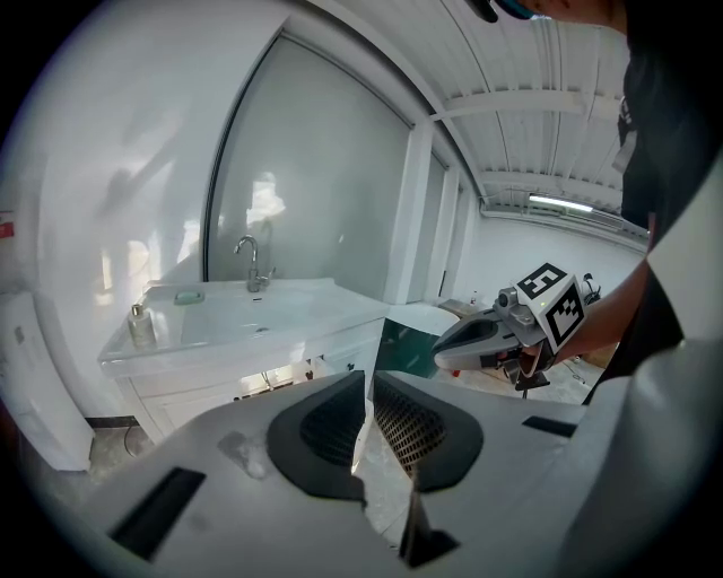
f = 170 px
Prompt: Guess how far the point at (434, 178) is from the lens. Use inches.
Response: 80.0

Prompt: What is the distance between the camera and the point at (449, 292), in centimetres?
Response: 310.3

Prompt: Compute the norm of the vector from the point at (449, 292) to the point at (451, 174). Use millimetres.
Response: 2096

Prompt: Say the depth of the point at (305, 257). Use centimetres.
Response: 106.5

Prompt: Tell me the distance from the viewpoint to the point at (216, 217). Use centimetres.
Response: 64.4

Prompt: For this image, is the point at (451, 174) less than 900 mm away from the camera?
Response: Nope

